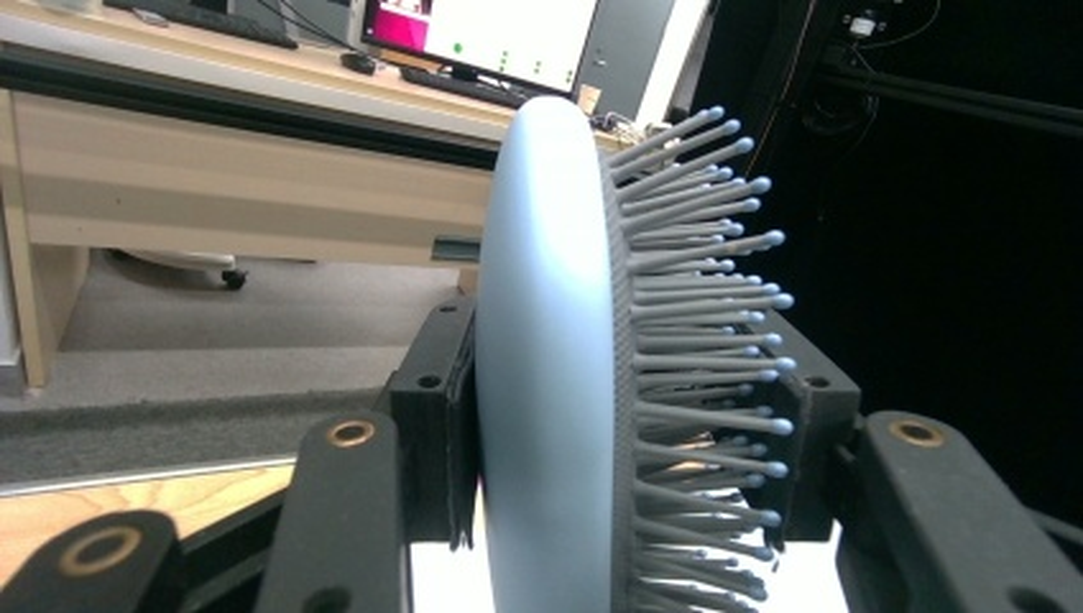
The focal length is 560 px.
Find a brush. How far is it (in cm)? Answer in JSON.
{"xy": [667, 519], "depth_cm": 7.8}
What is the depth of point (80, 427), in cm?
108.8
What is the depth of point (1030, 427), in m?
0.941
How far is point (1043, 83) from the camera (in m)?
0.918
